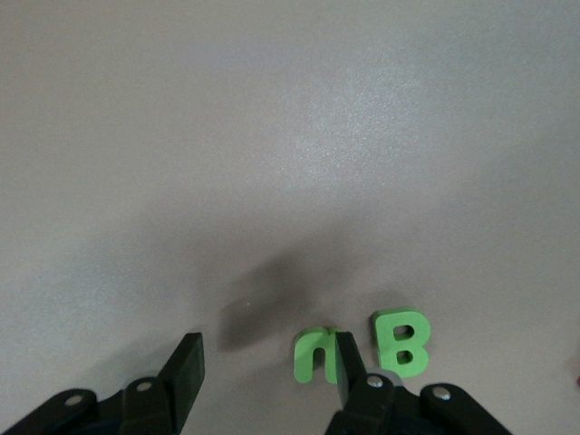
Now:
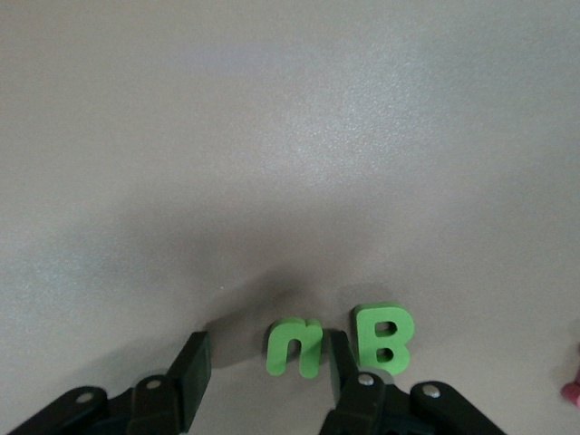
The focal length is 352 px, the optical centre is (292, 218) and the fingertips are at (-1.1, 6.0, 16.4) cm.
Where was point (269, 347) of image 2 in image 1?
[296, 356]
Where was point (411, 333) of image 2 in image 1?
[428, 335]
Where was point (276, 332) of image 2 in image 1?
[301, 342]
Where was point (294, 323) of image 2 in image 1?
[317, 333]
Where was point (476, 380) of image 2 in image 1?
[493, 375]
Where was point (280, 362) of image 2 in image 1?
[307, 370]
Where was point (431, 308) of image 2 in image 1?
[445, 310]
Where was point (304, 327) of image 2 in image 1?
[327, 336]
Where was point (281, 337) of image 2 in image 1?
[306, 347]
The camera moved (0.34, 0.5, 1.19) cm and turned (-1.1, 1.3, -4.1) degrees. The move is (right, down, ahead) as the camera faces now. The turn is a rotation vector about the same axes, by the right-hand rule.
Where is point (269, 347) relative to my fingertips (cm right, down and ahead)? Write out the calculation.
In image 1: (296, 356)
Lens distortion: small
Corrected for the turn = (296, 356) rotated by (1.1, -1.3, 4.1) degrees = (278, 348)
Parallax in x = 278 - 269 = 9 px, too small to triangulate
Estimated depth: about 15.1 cm
Right of the camera = (x - centre x) * depth / focal length = (269 - 292) * 15.1 / 352 = -1.0 cm
Down from the camera = (y - centre y) * depth / focal length = (347 - 218) * 15.1 / 352 = 5.5 cm
From the fingertips = (right, down, depth) - fingertips = (-1.0, 5.5, 15.1) - (-1.1, 6.0, 16.4) = (0.1, -0.5, -1.3) cm
If I closed now, would that point be between the fingertips? yes
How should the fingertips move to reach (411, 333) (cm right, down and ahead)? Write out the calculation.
In image 1: (428, 335)
Lens distortion: small
Corrected for the turn = (428, 335) rotated by (1.1, -1.3, 4.1) degrees = (410, 336)
Parallax in y = 336 - 333 = 3 px, too small to triangulate
Estimated depth: about 15.1 cm
Right of the camera = (x - centre x) * depth / focal length = (411 - 292) * 15.1 / 352 = 5.1 cm
Down from the camera = (y - centre y) * depth / focal length = (333 - 218) * 15.1 / 352 = 4.9 cm
From the fingertips = (right, down, depth) - fingertips = (5.1, 4.9, 15.1) - (-1.1, 6.0, 16.4) = (6.2, -1.1, -1.3) cm
If I closed now, would that point be between the fingertips? no
